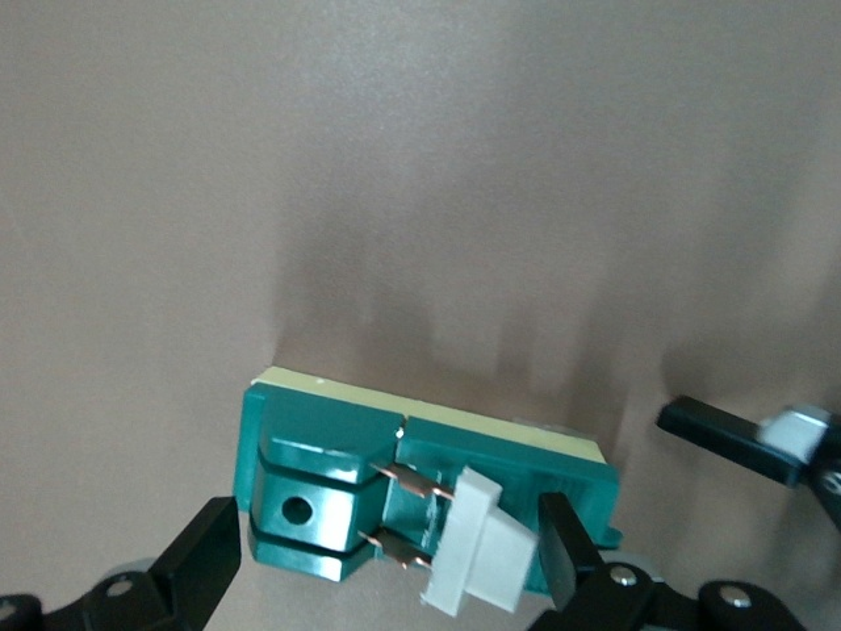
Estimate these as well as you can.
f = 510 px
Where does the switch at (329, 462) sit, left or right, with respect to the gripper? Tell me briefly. For alignment with the switch at (329, 462), the direction of travel is left.
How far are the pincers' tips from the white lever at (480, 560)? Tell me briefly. Measured from the fingertips, the white lever at (480, 560) is 1.6 in away.
